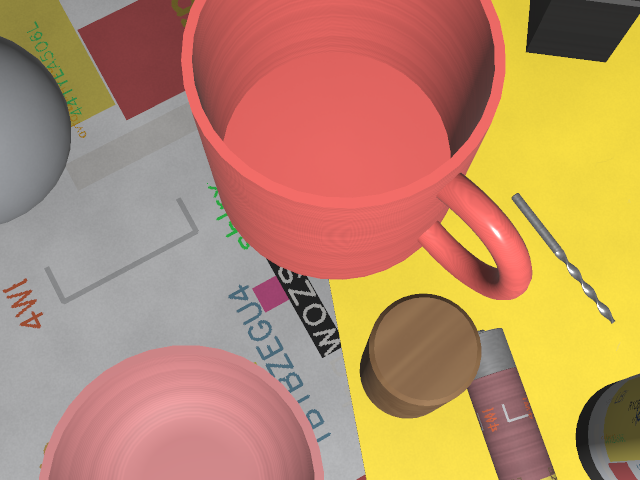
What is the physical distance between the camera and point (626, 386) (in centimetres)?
27.9

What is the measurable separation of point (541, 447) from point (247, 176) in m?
0.136

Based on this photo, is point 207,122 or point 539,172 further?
point 539,172

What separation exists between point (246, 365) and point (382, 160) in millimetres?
94

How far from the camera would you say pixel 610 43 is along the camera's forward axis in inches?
13.13

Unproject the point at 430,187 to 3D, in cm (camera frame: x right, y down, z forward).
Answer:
(3.0, -1.4, 24.5)

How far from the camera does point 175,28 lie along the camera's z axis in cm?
35.4

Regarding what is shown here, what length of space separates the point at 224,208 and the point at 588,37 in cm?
14.7

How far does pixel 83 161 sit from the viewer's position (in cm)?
33.9

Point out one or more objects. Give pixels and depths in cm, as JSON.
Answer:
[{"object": "battery", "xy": [507, 414], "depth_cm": 29.6}]

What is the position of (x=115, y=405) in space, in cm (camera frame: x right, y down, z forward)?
(-6.8, 5.5, 30.2)

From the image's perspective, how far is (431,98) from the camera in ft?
1.111

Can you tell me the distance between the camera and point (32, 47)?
35.1cm

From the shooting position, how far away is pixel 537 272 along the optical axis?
32.8 cm

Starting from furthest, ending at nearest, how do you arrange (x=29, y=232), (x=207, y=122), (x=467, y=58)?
(x=29, y=232)
(x=467, y=58)
(x=207, y=122)

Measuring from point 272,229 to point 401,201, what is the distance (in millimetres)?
52

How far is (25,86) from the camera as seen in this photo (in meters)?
0.288
